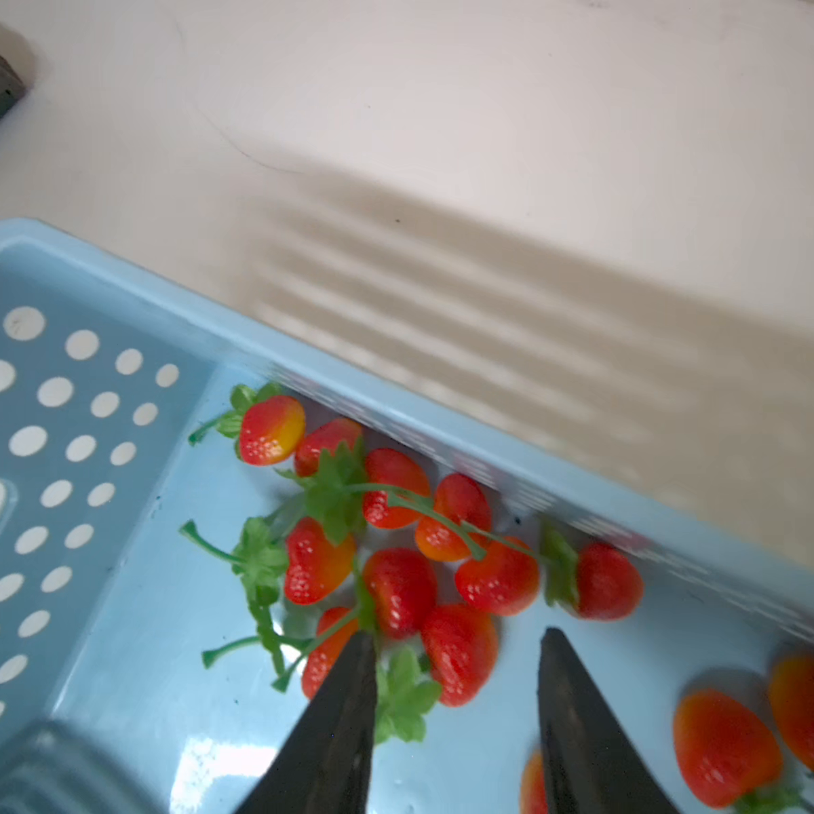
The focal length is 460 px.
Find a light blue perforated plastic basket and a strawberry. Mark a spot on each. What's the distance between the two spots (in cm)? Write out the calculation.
Light blue perforated plastic basket: pixel (104, 612), depth ≈ 17.1 cm
Strawberry: pixel (461, 642), depth ≈ 14.1 cm
Gap in the image plane ≈ 13.3 cm
Depth gap = 17.1 − 14.1 = 3.0 cm
Straight-line distance = √(gap in the image plane² + depth gap²) = √(13.3² + 3.0²) = 13.6 cm
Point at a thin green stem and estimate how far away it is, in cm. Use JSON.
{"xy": [190, 527], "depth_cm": 17.0}
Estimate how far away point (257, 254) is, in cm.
19.8
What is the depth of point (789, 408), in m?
0.154
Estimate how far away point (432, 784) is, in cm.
14.4
